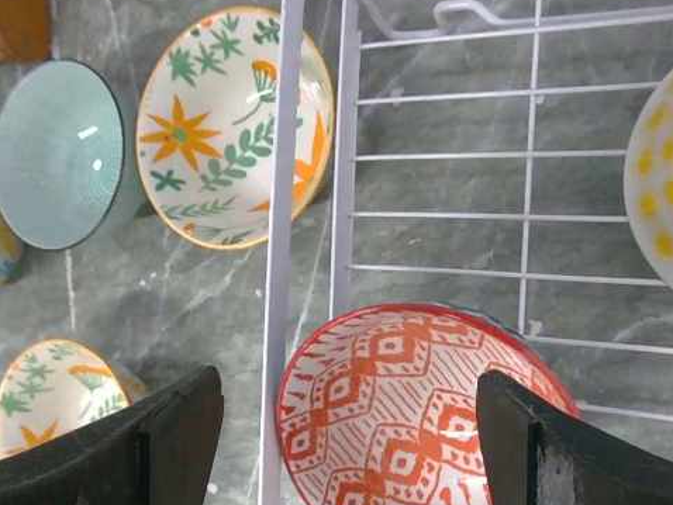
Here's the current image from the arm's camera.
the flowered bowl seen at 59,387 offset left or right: 207 millimetres to the left
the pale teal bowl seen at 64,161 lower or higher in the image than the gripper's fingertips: higher
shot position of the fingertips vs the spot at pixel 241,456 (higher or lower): higher
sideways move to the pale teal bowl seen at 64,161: 198 millimetres to the left
